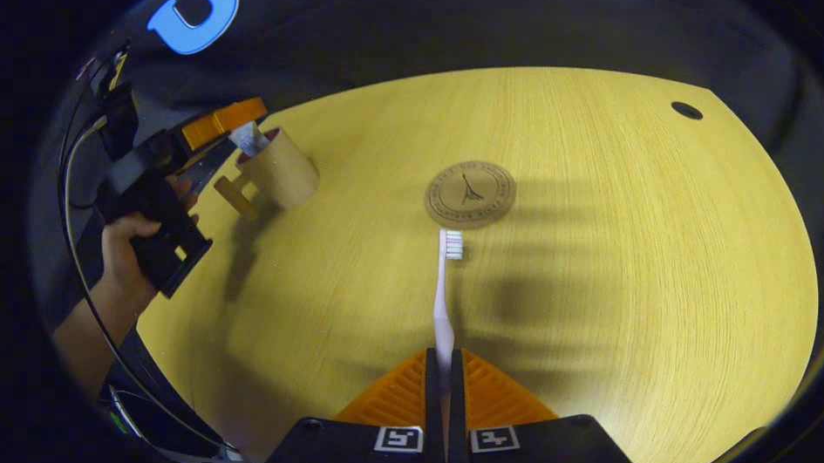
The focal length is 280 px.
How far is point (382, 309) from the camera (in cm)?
24.7
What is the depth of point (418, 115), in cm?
40.9
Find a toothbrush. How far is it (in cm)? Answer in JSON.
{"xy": [444, 329], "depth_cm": 15.1}
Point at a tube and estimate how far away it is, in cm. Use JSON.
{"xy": [250, 140], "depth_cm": 28.6}
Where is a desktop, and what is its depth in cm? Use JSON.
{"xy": [659, 260], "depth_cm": 19.1}
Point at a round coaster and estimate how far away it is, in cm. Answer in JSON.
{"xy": [470, 194], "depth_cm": 29.3}
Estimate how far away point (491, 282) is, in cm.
23.3
